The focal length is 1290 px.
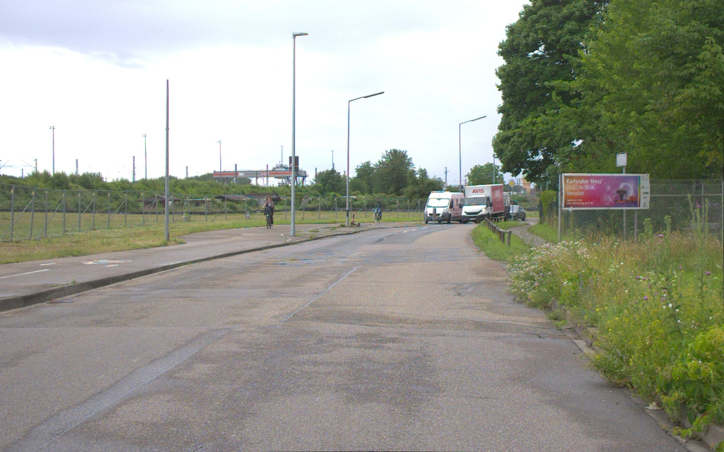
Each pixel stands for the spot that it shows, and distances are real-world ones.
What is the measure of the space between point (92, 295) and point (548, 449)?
1315 cm

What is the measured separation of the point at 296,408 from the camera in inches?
362

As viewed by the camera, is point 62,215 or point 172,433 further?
point 62,215

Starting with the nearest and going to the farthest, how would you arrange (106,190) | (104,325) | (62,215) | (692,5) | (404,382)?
1. (404,382)
2. (104,325)
3. (692,5)
4. (62,215)
5. (106,190)

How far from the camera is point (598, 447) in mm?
7996

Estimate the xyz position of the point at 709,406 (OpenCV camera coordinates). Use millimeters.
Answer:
(2326, 1222, 8577)

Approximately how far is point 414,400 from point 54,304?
33.5 feet

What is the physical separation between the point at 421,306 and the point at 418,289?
11.2ft

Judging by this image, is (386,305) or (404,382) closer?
(404,382)

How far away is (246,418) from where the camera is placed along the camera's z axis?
8779mm

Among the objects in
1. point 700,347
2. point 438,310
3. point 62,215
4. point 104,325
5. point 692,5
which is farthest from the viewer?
point 62,215

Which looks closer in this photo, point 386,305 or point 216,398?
point 216,398

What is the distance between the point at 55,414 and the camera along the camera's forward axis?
8888 mm

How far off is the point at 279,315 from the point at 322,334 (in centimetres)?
234

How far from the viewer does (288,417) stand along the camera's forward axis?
347 inches

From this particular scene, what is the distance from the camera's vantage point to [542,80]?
2651 inches

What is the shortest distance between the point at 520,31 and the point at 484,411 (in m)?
62.3

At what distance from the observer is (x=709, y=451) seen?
313 inches

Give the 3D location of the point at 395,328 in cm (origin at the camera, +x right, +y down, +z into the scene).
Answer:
(41, 121, 1476)

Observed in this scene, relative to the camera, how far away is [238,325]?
15.0 meters

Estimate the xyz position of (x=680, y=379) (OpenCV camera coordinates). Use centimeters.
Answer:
(220, 108, 886)

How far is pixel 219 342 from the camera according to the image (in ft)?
43.3

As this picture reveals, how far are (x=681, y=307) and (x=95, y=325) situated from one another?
7.87m
